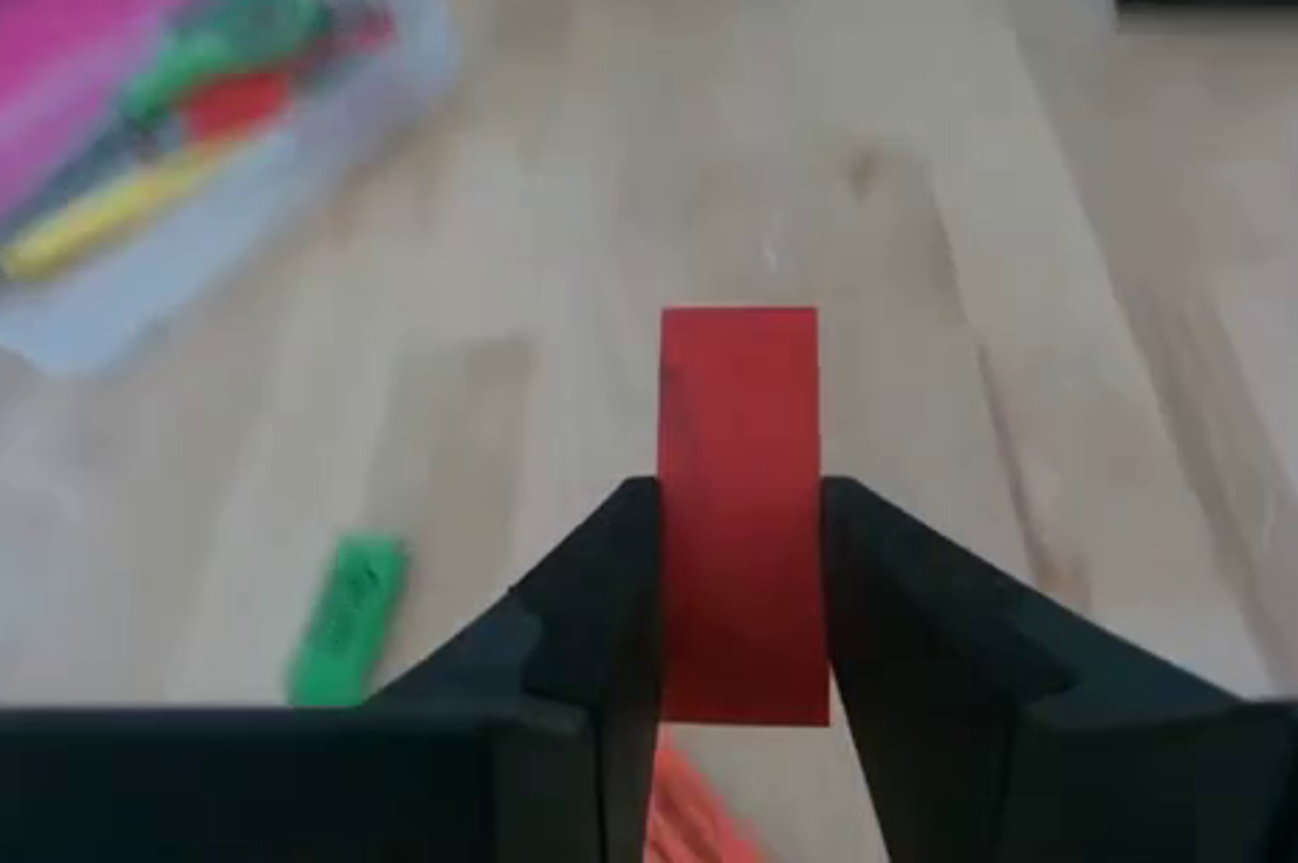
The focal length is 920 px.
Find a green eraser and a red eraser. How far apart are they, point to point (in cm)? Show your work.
Green eraser: at (356, 599), depth ~ 25.1 cm
Red eraser: at (746, 664), depth ~ 10.2 cm
Gap across the image ~ 9.8 cm
Depth gap = 25.1 - 10.2 = 14.9 cm
Straight-line distance = sqrt(gap across the image**2 + depth gap**2) = sqrt(9.8**2 + 14.9**2) = 17.8 cm
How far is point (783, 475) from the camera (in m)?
0.107
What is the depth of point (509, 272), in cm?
32.8
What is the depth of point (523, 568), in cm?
25.6
